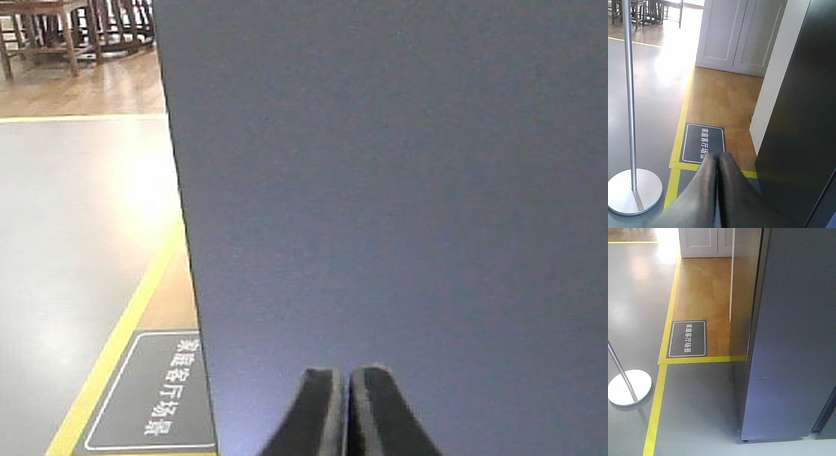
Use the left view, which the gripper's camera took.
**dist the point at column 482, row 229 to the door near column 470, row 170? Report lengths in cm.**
4.7 cm

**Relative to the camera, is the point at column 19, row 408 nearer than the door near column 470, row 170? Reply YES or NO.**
NO

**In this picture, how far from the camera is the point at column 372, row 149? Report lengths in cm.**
51.1 cm

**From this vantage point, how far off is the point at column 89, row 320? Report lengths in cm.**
206.8 cm

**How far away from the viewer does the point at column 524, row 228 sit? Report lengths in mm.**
528 mm

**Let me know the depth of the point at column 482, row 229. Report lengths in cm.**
53.1 cm

